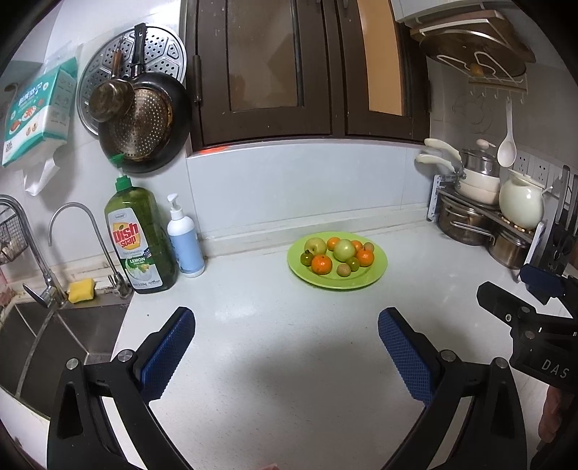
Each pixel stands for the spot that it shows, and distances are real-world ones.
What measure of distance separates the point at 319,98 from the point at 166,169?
1.384 feet

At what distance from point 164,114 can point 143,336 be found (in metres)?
0.42

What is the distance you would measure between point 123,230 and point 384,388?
19.70 inches

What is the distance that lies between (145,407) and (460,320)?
45.4 cm

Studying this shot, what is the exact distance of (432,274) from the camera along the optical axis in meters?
0.42

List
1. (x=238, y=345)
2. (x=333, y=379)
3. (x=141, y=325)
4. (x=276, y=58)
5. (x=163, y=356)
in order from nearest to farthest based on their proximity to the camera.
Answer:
(x=163, y=356) < (x=333, y=379) < (x=238, y=345) < (x=141, y=325) < (x=276, y=58)

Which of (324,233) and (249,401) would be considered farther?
(324,233)

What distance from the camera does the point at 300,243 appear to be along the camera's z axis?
21.06 inches

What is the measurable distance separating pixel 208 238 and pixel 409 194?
0.61m

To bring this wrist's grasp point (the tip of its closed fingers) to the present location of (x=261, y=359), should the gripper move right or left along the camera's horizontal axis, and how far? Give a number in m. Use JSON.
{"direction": "left", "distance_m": 0.036}

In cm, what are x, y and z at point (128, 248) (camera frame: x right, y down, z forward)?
(-30.8, 0.5, 35.5)

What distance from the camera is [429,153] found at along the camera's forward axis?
1.851ft

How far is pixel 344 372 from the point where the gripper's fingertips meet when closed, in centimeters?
20.8

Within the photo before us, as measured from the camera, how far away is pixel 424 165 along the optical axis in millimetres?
584

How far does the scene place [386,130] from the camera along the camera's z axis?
0.57 metres

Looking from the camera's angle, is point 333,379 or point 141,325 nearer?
point 333,379

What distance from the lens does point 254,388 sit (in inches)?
9.84

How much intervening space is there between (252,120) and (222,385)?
552 mm

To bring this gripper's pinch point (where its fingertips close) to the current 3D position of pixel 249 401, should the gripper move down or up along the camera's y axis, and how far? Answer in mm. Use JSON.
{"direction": "down", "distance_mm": 165}

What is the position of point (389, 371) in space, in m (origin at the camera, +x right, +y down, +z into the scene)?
(0.145, 0.176, 0.251)

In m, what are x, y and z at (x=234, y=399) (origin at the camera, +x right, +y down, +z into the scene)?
(-0.068, 0.200, 0.233)

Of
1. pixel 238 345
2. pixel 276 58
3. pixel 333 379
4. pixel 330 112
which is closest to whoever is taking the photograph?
pixel 333 379

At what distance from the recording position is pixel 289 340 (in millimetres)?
320

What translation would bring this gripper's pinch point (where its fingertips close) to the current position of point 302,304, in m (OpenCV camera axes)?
(0.028, 0.070, 0.257)

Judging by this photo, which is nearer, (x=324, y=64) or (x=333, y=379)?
(x=333, y=379)

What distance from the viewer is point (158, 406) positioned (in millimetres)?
208

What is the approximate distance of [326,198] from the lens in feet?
1.84
